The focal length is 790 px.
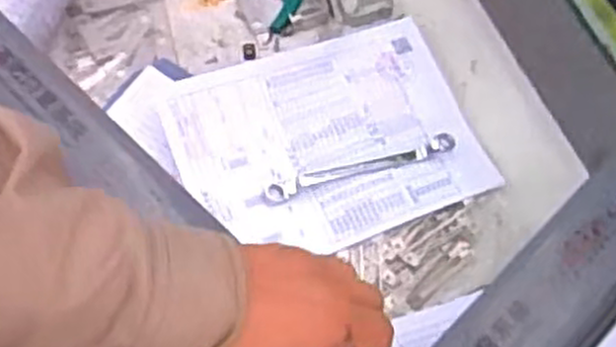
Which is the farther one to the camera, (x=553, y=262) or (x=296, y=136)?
(x=296, y=136)

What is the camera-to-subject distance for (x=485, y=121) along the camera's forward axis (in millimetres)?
830

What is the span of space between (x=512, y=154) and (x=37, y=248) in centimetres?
58.4

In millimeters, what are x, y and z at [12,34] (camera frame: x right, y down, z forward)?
(-190, -89, 512)

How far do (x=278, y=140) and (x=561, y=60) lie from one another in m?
1.183

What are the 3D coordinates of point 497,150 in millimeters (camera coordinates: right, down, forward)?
(192, -23, 808)

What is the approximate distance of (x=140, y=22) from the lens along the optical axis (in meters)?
0.861

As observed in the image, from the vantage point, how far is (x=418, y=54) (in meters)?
0.838

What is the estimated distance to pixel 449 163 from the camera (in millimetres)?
780

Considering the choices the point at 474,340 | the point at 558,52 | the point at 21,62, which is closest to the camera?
the point at 474,340

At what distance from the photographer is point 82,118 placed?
0.487 metres

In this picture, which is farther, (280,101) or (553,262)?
(280,101)

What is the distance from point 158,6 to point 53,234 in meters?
0.614

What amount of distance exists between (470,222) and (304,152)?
0.175 meters

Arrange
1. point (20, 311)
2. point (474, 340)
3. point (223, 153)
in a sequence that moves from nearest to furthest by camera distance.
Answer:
point (20, 311) < point (474, 340) < point (223, 153)

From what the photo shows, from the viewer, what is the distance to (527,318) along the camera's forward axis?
44.2 centimetres

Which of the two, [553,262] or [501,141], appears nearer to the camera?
[553,262]

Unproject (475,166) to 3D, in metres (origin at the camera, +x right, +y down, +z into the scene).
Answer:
(0.165, -0.007, 0.784)

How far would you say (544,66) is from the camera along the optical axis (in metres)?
1.801

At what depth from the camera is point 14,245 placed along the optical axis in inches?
11.83

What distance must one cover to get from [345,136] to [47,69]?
0.348m

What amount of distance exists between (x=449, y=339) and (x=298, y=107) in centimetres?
40.4

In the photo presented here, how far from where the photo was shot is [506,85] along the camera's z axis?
0.832m
